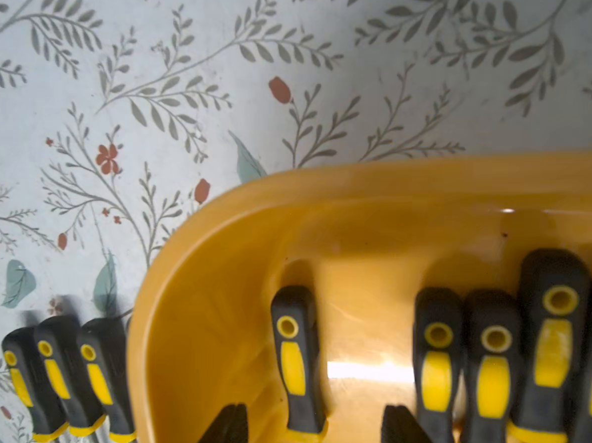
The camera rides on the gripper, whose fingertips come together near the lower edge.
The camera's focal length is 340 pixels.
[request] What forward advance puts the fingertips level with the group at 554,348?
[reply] 1.4 centimeters
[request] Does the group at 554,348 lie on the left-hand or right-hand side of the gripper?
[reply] right
